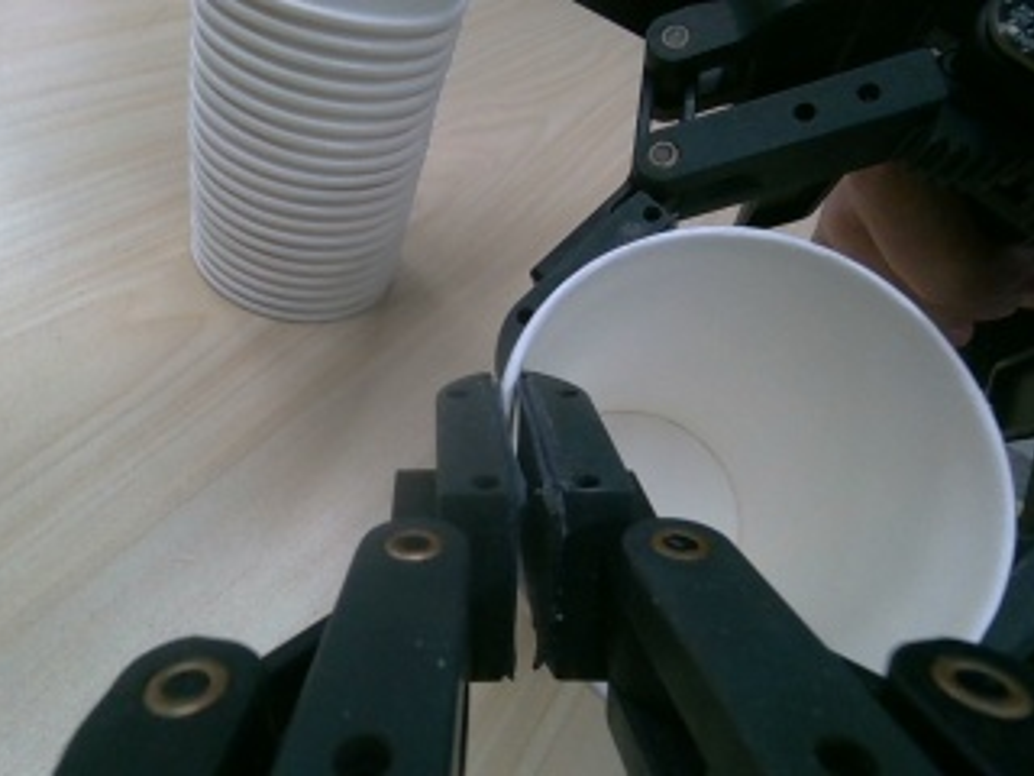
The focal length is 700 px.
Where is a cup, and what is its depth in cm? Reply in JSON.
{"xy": [780, 386], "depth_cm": 11.0}
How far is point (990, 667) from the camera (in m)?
0.055
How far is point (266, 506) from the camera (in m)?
0.189
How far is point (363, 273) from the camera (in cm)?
23.2
